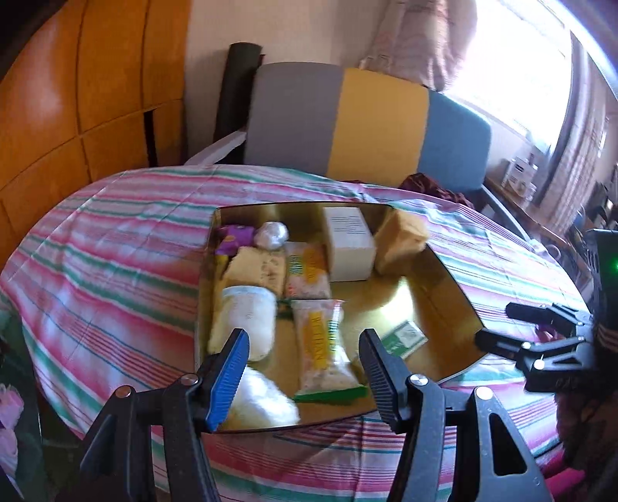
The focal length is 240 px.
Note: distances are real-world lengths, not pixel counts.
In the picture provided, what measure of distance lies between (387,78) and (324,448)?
1.13m

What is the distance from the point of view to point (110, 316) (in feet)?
0.71

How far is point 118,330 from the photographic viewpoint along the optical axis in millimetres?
206

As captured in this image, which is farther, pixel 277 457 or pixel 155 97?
pixel 155 97

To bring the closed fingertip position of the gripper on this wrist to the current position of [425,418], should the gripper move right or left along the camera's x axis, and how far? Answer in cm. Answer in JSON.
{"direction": "right", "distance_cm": 3.7}

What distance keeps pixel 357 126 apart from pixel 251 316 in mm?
912

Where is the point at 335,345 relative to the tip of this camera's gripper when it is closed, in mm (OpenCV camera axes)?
(27, 29, 64)

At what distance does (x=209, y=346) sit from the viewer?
0.18m

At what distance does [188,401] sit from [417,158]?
3.505ft

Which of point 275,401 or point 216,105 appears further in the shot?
point 216,105

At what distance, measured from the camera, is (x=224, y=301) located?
0.693 feet

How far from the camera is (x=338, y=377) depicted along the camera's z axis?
0.593 feet

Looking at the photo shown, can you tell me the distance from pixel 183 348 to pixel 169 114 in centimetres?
126.8

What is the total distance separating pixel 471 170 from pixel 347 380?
43.83 inches

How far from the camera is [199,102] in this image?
1.00 m

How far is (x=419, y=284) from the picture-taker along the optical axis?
303 millimetres

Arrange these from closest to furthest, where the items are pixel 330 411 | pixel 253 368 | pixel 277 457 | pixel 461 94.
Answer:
1. pixel 277 457
2. pixel 330 411
3. pixel 253 368
4. pixel 461 94

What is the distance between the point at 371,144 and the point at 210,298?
0.90 meters

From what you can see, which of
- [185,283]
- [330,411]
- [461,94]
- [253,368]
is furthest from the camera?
[461,94]

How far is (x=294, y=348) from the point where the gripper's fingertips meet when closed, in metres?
0.10

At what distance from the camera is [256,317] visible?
198mm

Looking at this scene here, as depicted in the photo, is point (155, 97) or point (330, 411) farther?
point (155, 97)

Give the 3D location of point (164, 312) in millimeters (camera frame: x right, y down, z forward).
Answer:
(-159, 49, 236)

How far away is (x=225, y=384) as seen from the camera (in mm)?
82

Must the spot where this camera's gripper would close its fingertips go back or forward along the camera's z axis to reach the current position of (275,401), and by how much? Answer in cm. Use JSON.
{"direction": "forward", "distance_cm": 2.6}

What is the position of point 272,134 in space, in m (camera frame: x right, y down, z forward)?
(-0.134, -0.570, 0.880)

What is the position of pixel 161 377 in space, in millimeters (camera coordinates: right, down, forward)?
(-137, 103, 182)
